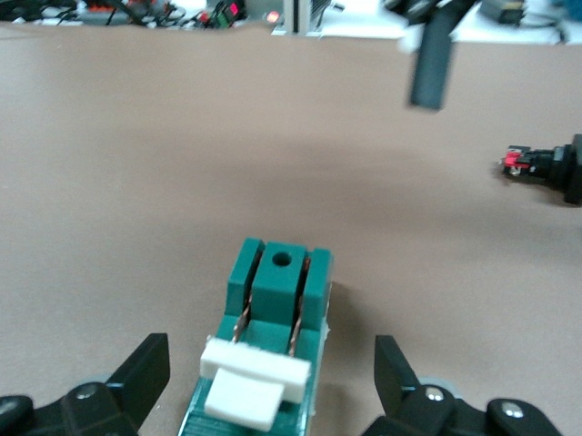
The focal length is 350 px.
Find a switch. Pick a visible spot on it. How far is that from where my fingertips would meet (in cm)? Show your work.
Where the fingertips would meet: pixel (271, 355), depth ≈ 16.4 cm
Switch: pixel (272, 318), depth ≈ 14.8 cm
Ahead = object depth - fingertip depth = 14.8 - 16.4 = -1.6 cm
Right of the fingertips ≈ 0.1 cm
Down from the fingertips ≈ -2.2 cm
Straight-line distance = sqrt(ahead^2 + right^2 + down^2) = sqrt((-1.6)^2 + 0.1^2 + (-2.2)^2) = 2.7 cm
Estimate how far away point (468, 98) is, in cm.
40.0
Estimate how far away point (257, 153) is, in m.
0.31
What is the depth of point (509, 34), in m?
0.60
